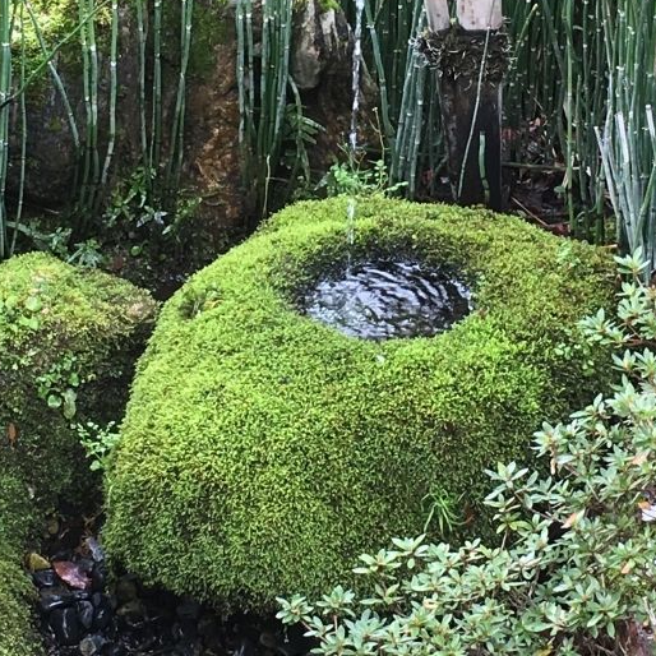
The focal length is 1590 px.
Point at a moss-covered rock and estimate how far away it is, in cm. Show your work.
Location: (335, 405)
Edges: (105, 535), (599, 252)
Apparent span = √((599 − 105)² + (535 − 252)²) = 569 px
True span ≈ 59.4 cm
Distance = focal length × true span / apparent span = 1590 × 59.4 / 569 = 166.0 cm
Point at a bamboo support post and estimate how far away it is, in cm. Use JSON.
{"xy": [475, 9], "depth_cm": 192.8}
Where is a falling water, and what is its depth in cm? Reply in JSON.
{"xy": [357, 54], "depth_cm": 187.2}
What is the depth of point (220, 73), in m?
2.074
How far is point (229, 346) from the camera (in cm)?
172.6
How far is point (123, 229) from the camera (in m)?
2.085
